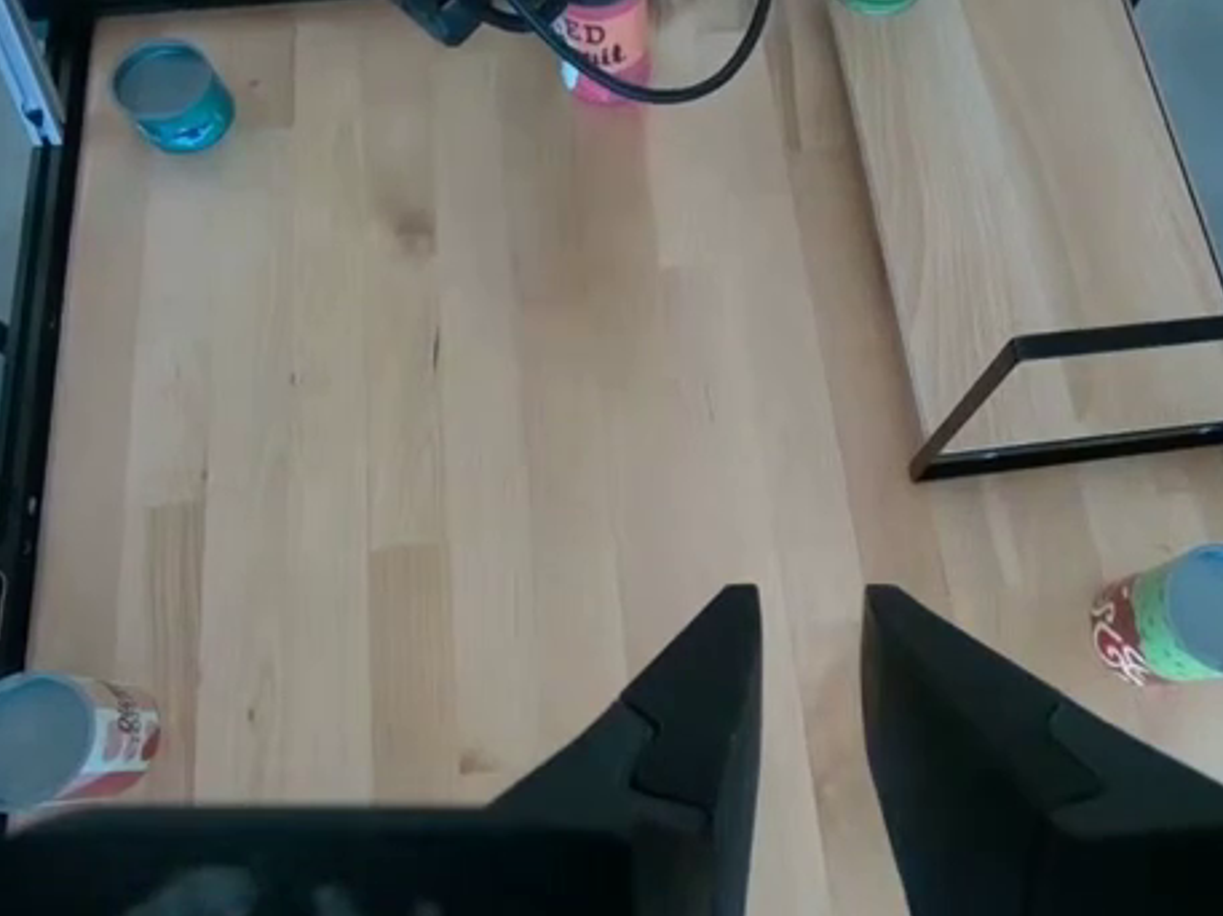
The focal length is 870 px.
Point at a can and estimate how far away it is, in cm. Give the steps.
Pixel: (1189, 620)
Edges: (1185, 557), (1200, 679)
Size in the image = sqrt((1200 - 1185)**2 + (679 - 557)**2) = 123 px
Physical size ~ 6.0 cm
Distance = focal length * physical size / size in the image = 870 * 6.0 / 123 = 42.4 cm
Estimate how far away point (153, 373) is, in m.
0.532
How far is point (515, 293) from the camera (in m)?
0.556
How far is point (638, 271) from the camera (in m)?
0.564
